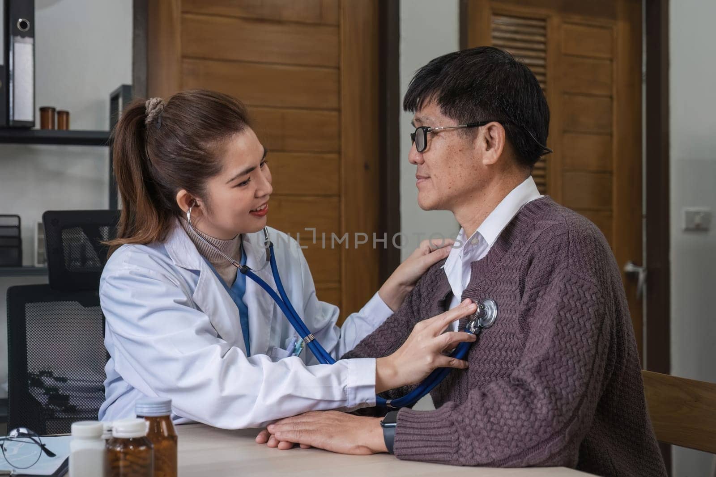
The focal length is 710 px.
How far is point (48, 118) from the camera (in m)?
2.303
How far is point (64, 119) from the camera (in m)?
2.322
